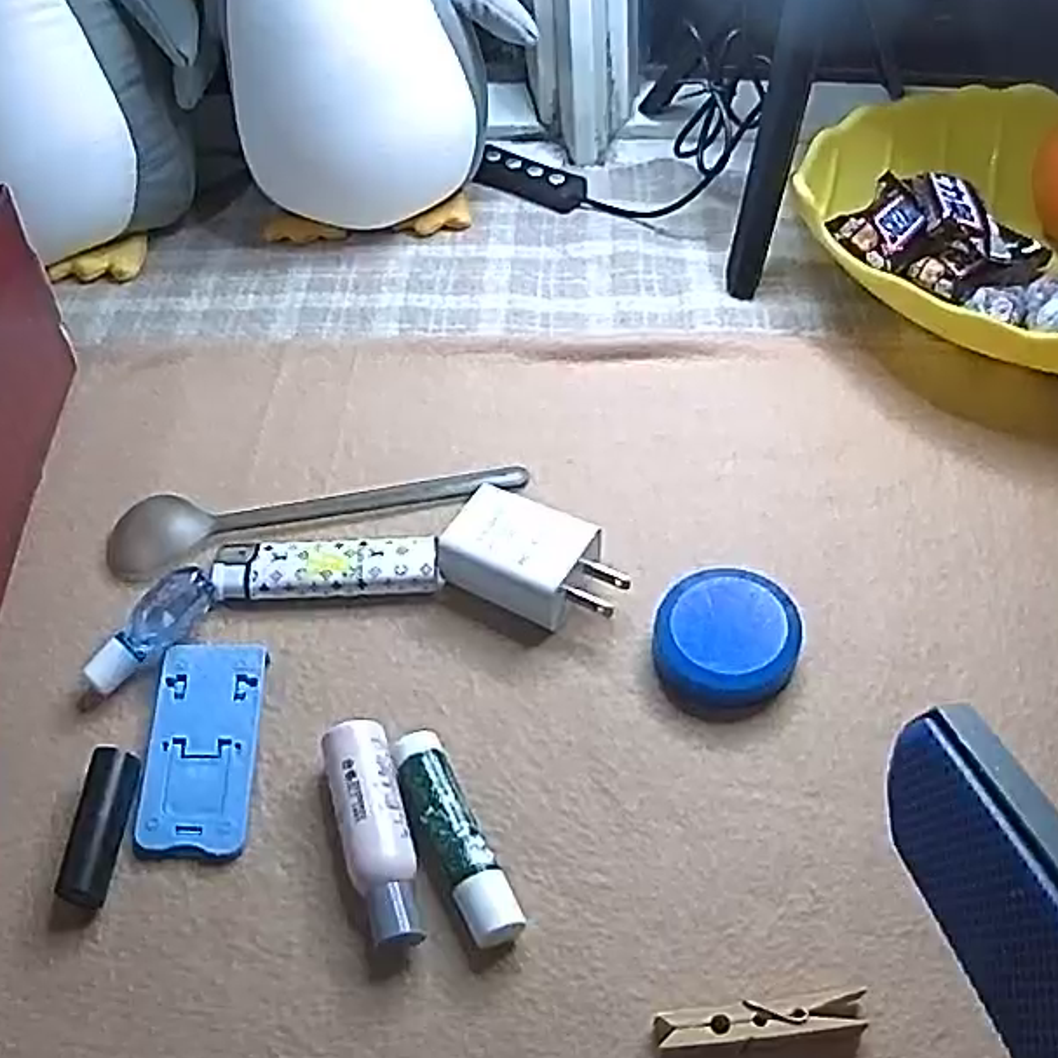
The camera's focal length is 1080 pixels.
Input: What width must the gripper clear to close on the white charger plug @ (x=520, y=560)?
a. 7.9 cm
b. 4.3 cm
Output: b
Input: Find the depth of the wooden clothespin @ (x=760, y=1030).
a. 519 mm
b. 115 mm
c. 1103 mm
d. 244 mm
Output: d
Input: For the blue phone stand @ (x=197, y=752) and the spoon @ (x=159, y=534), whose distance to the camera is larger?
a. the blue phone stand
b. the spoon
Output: b
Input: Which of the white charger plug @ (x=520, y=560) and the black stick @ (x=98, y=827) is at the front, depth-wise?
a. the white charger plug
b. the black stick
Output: b
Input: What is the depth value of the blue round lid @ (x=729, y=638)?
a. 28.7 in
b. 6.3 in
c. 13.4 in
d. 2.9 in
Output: c
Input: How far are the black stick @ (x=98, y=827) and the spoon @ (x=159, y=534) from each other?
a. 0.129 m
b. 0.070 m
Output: a
